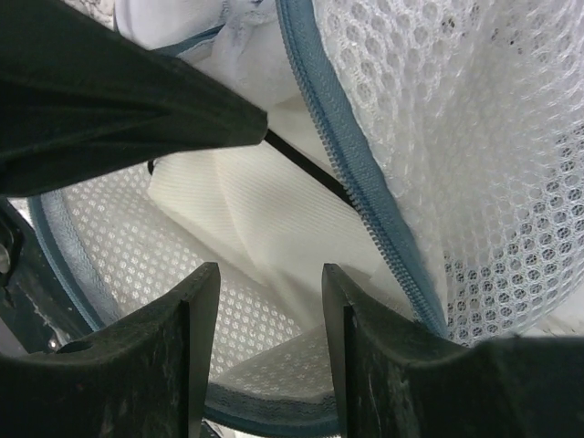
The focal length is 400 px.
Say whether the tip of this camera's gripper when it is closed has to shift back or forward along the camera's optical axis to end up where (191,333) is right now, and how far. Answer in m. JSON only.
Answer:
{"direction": "back", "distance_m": 0.048}

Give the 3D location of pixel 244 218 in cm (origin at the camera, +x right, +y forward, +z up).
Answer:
(-2.1, 17.6, 0.0)

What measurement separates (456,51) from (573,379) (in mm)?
78

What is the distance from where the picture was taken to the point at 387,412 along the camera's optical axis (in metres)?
0.059

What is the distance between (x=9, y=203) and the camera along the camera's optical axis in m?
0.372

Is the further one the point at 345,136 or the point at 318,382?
the point at 318,382

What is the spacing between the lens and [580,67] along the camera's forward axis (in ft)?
0.318

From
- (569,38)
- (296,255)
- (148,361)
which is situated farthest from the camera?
(296,255)

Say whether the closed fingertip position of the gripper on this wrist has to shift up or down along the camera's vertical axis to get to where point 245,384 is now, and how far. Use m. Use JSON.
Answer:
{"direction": "down", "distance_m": 0.037}

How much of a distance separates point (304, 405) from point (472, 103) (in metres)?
0.102

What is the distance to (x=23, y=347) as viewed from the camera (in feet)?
1.285

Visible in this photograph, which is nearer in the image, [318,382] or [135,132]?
[135,132]

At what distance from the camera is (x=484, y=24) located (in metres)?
0.090

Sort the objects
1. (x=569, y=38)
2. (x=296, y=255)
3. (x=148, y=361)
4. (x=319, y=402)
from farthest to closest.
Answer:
(x=296, y=255)
(x=319, y=402)
(x=569, y=38)
(x=148, y=361)

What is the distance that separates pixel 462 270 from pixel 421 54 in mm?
54

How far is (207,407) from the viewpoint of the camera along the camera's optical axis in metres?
0.126

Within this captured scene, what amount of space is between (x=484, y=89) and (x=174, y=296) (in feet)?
0.313

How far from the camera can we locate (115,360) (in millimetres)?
60

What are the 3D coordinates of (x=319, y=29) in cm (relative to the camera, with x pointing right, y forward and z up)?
(0.5, 7.9, 3.8)

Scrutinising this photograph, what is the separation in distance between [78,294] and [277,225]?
0.263 ft

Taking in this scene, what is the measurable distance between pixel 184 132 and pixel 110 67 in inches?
1.38

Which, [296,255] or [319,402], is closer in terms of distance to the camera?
[319,402]

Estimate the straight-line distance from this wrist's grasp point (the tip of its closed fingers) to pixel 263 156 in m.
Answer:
0.050

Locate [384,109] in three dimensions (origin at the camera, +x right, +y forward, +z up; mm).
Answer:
(19, 82, 23)

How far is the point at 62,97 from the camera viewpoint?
0.282 ft

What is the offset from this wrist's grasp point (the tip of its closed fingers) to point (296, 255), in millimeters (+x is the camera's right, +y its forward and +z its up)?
(11, 19, 4)

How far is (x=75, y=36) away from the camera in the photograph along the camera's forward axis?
0.070 m
